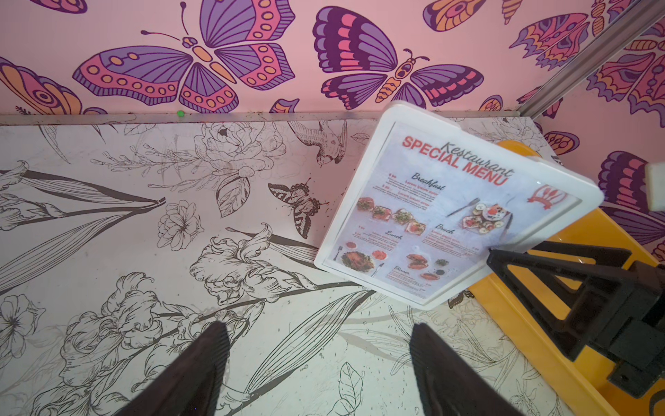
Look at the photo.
Lining up with the white menu holder at (444, 197) — what's the left/right and up/down move for the gripper?
1: right by 10 centimeters / up by 1 centimeter
2: left by 10 centimeters / up by 1 centimeter
-> 1: right by 10 centimeters / up by 1 centimeter
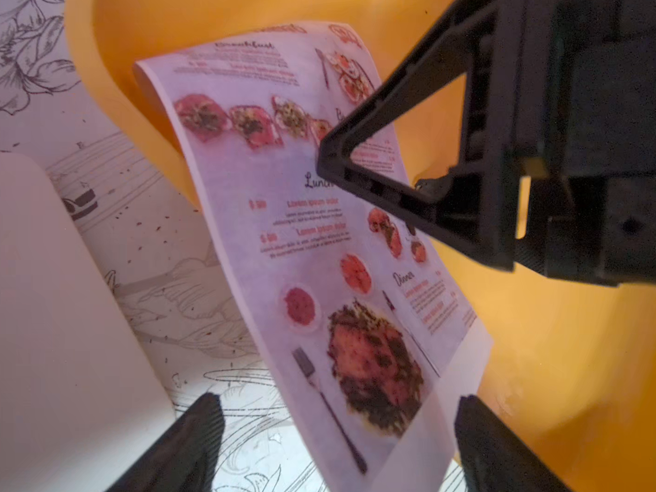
Lining up with the DIM SUM INN menu at (370, 335) — what's the left/right and up/down move for the gripper? A rough figure will do.
-> right by 1 centimeter / up by 1 centimeter
